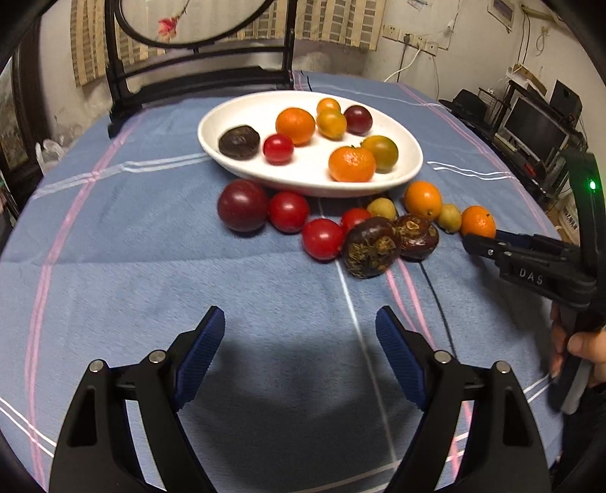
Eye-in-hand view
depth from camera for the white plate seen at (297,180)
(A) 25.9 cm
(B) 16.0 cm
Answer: B
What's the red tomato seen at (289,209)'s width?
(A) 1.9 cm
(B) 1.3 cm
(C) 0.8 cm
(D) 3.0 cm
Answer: D
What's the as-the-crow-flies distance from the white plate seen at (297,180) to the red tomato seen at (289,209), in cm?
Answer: 2.2 cm
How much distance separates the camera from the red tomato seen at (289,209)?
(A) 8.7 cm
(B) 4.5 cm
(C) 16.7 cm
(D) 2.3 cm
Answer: C
